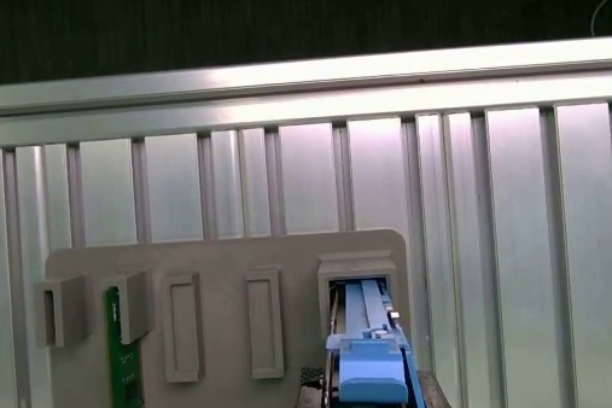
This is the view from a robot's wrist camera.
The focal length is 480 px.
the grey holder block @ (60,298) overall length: 3.5 cm
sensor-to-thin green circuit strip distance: 25.5 cm
